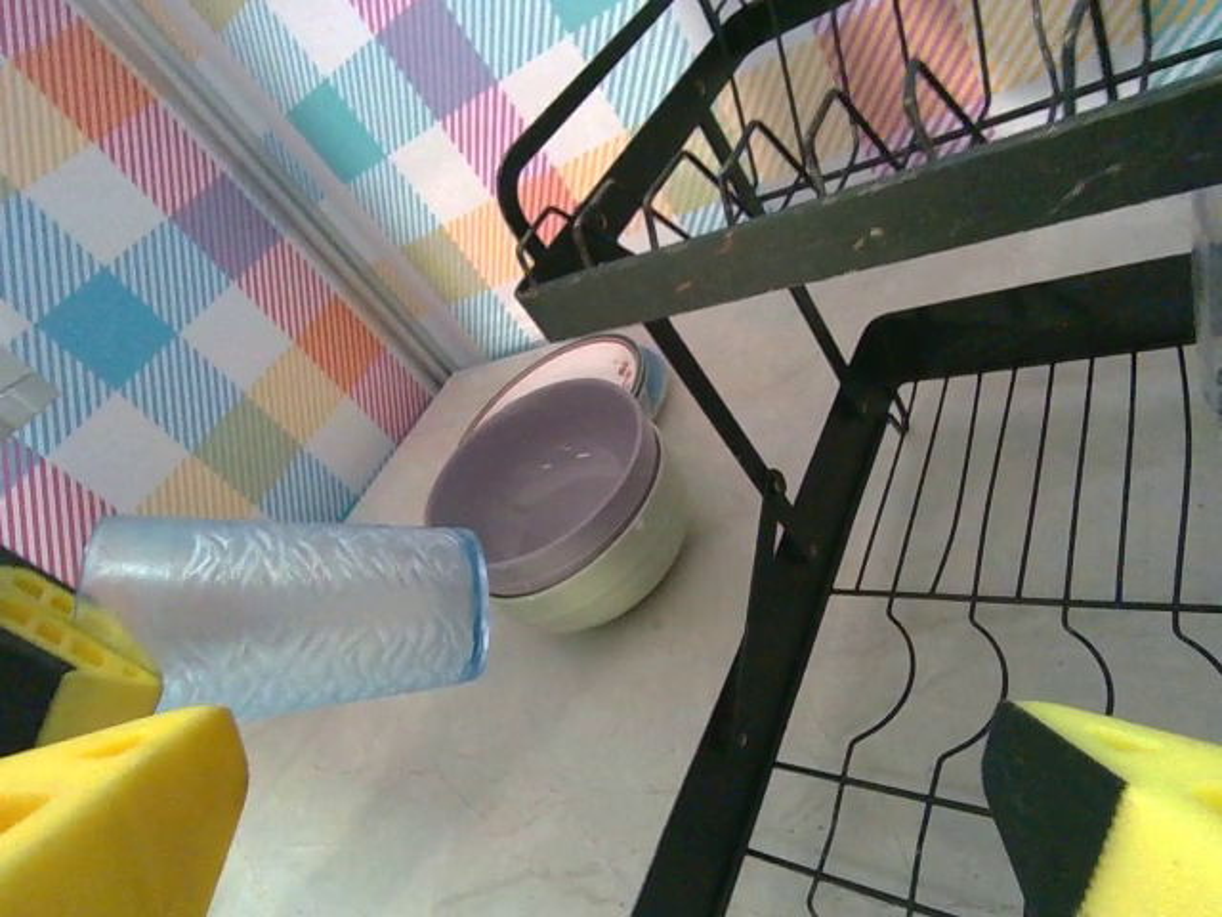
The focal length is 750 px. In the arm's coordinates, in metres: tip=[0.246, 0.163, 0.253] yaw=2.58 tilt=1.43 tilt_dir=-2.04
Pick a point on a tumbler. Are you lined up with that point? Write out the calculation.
Tumbler: pixel (287, 616)
Where the gripper would land, going straight down: below the image
Error right in the image ≈ -0.165 m
Error up in the image ≈ 0.133 m
Image right, in the arm's axes = (cos(yaw), sin(yaw)) = (cos(2.58), sin(2.58)) = (-0.846, 0.533)
Image up, in the arm's axes = (-sin(yaw), cos(yaw)) = (-0.533, -0.846)
Move = error right · image right + error up · image up = -0.165 · (-0.846, 0.533) + 0.133 · (-0.533, -0.846) = (0.069, -0.200) m
Target = tip + move = (0.246, 0.163) + (0.069, -0.200) = (0.315, -0.037) m
Length of the move = √(0.069² + (-0.200)²) = 0.212 m
Lined up (within 0.02 m)? 0.212 ≥ 0.02, so no
